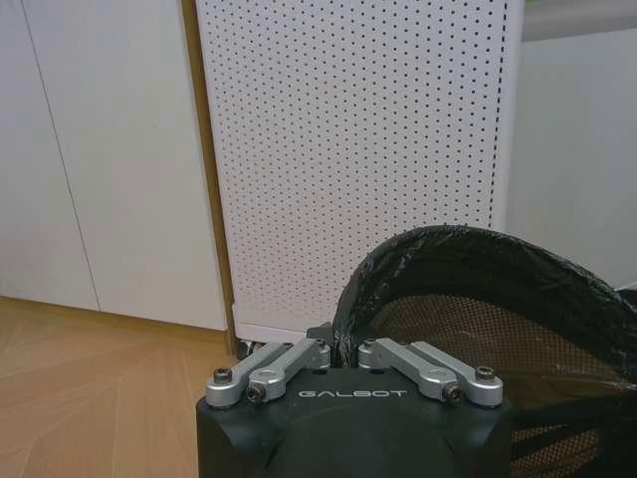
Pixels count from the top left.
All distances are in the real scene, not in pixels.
(1) Between pixel <105, 288> and pixel <398, 180>, what's the distance?
Solution: The distance of pixel <105, 288> from pixel <398, 180> is about 796mm.
(2) Estimate, in the real 3D scene, the distance from pixel <158, 72> to pixel <172, 350>.
Solution: Pixel <158, 72> and pixel <172, 350> are 642mm apart.
(3) For this image, determine the depth of pixel <398, 180>.
Solution: The depth of pixel <398, 180> is 687mm.
(4) Depth difference? pixel <172, 350> vs. pixel <289, 299>.
Solution: The distance from the camera to pixel <172, 350> exceeds that to pixel <289, 299> by 135mm.
(5) In terms of distance to the camera, which is greater: pixel <158, 72> or pixel <105, 288>?
Solution: Measured from the camera, the farther of pixel <158, 72> and pixel <105, 288> is pixel <105, 288>.
(6) What is the depth value of pixel <570, 253>?
Solution: The scene depth at pixel <570, 253> is 1027mm.
(7) What distance is pixel <115, 94> from the camera at?
Solution: From the look of it, pixel <115, 94> is 823mm from the camera.
